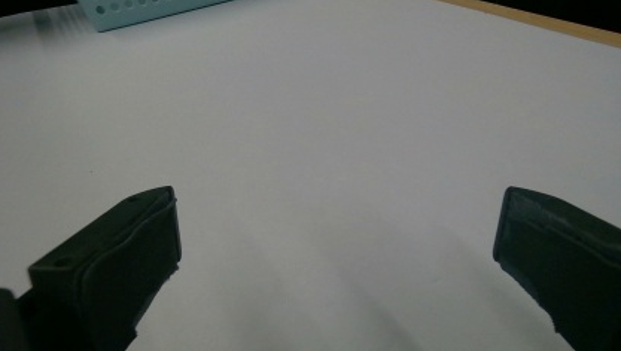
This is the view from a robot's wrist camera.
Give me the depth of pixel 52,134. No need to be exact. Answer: approx. 0.22 metres
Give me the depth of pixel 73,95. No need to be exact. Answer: approx. 0.26 metres
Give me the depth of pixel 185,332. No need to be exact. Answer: approx. 0.13 metres
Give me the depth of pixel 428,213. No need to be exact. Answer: approx. 0.17 metres
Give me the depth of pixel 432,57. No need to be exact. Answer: approx. 0.29 metres
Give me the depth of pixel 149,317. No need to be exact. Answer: approx. 0.13 metres
